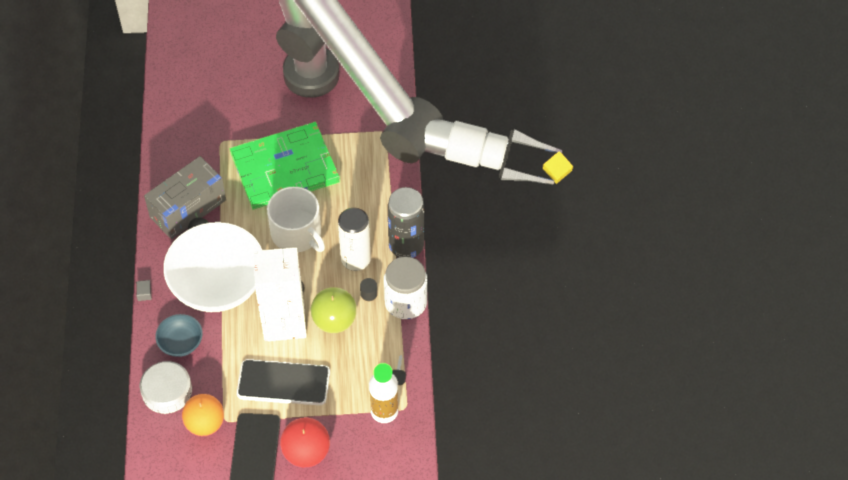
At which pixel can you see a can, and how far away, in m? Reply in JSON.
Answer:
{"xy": [354, 239], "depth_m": 2.820}

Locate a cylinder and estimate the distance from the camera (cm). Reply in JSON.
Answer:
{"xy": [368, 289], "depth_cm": 286.0}

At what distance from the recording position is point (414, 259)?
9.220 feet

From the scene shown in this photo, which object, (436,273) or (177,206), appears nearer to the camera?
(177,206)

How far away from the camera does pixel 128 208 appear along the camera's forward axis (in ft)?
12.869

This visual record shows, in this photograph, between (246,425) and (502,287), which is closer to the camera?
(246,425)

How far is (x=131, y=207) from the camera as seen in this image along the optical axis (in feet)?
12.873

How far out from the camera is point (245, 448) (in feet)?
8.942

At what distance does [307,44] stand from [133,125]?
3.908 feet

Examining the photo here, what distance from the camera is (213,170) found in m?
2.937

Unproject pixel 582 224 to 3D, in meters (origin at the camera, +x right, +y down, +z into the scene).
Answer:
(0.377, -0.037, 3.900)

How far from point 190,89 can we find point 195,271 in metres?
0.410

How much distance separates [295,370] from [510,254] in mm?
1152

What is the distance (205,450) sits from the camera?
2.735 metres

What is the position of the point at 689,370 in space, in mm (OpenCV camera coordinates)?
(599, 295, 3696)

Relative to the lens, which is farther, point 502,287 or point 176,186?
point 502,287

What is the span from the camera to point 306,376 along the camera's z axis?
9.172 ft

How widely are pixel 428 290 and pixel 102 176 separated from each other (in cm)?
85.2

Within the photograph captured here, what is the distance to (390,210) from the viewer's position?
9.252 ft
